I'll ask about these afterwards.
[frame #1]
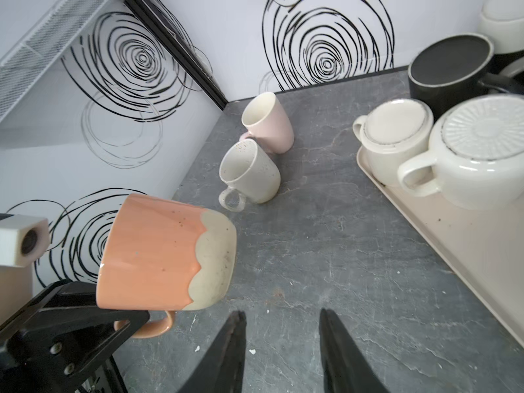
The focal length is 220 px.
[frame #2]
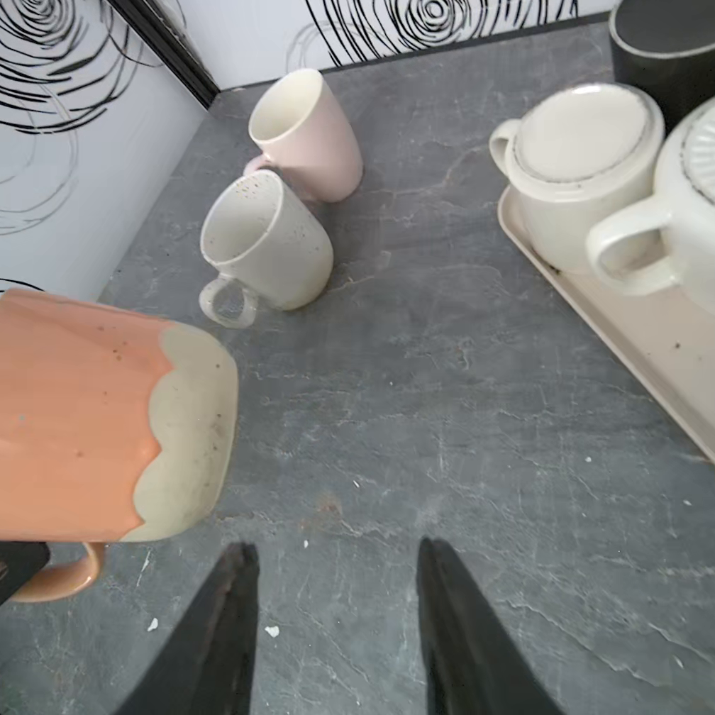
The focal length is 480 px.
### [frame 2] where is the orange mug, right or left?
Left.

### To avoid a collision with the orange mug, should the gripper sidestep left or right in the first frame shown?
Right.

